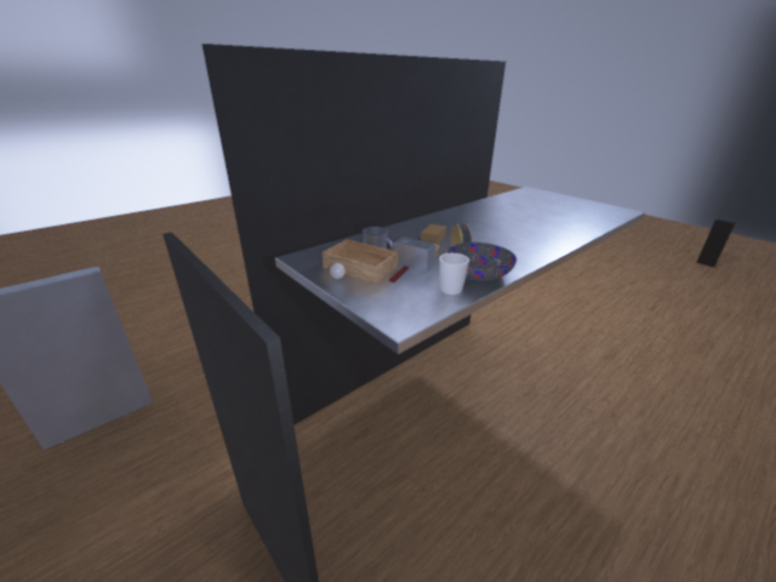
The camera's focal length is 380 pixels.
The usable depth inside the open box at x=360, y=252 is 4.0 cm.
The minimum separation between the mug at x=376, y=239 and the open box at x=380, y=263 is 1.6 cm.
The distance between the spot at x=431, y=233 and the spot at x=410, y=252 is 20.0 cm.
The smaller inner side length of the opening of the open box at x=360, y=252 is 10.2 cm.
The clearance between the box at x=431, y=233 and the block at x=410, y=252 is 13.9 cm.
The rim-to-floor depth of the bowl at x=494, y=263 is 4.7 cm.
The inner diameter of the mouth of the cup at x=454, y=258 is 6.0 cm.
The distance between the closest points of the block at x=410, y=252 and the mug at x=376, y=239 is 1.4 cm.
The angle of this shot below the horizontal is 29°.
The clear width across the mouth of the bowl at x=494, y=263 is 17.6 cm.
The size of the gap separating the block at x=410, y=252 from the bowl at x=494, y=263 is 3.4 cm.
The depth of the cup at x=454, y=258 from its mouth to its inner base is 7.8 cm.
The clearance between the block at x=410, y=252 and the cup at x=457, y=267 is 7.1 cm.
